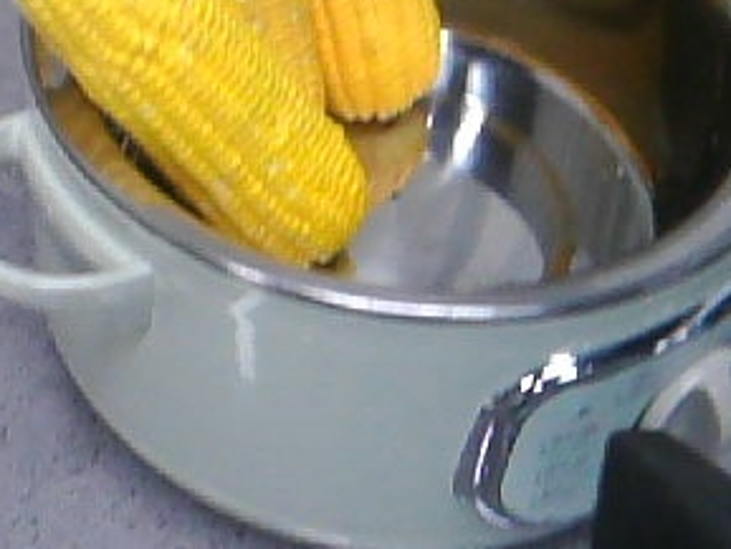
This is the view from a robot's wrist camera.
Q1. In three-dimensional space, how far apart are pixel x=722, y=132 and pixel x=314, y=132?
A1. 124 millimeters

Q2. how far apart pixel x=585, y=142 and pixel x=666, y=6
A2. 58 millimeters

Q3. please estimate depth for pixel x=163, y=408
A3. 365 millimeters

Q4. Please determine whether pixel x=722, y=132 is closer to the camera than pixel x=585, y=142. Reply YES or NO.
A4. YES

